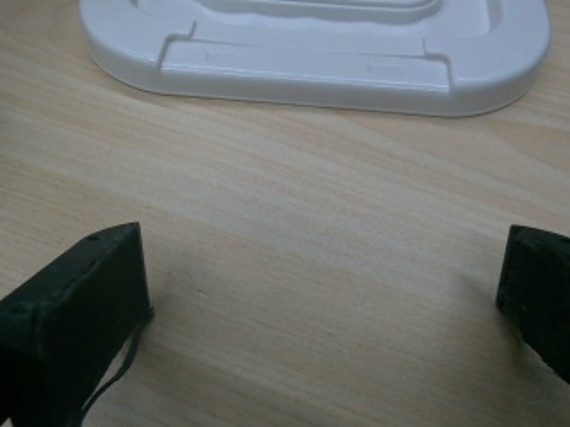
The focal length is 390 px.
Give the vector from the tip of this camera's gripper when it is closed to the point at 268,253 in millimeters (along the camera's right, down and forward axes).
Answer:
(-14, 4, -7)

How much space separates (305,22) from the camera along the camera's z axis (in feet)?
0.470

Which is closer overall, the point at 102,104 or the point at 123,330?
the point at 123,330

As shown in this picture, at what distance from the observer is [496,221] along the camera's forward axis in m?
0.110

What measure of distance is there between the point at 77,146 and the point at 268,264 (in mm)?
73

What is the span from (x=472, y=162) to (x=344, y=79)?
4.8 centimetres

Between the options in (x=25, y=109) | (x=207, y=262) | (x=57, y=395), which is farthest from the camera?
(x=25, y=109)

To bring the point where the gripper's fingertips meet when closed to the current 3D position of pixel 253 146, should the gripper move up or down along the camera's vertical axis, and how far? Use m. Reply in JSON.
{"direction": "up", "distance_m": 0.028}

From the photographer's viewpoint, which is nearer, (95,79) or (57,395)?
(57,395)

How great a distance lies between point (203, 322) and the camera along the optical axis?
0.317 ft

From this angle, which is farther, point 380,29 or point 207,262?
point 380,29

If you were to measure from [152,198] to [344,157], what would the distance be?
0.194ft

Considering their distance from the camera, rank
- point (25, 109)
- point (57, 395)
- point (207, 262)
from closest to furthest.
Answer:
point (57, 395) → point (207, 262) → point (25, 109)

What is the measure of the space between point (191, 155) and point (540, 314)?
99 mm

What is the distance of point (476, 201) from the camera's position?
11.3cm

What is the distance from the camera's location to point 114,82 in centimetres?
13.6

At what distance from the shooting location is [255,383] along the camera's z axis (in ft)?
0.295

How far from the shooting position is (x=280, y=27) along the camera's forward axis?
0.465 feet

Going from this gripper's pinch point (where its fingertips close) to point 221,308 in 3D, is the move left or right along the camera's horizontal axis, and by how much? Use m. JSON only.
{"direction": "left", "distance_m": 0.026}

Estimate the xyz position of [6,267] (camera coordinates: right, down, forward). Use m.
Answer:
(-0.074, 0.014, 0.103)

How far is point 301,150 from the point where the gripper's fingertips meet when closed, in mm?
28

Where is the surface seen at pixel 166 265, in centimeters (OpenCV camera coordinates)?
(-3.2, 1.4, 10.3)

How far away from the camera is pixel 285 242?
0.107m

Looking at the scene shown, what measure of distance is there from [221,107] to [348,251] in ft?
0.213

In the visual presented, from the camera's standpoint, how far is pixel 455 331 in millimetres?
96

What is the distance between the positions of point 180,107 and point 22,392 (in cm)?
9.7

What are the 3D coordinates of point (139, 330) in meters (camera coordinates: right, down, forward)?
(-0.036, 0.029, 0.095)
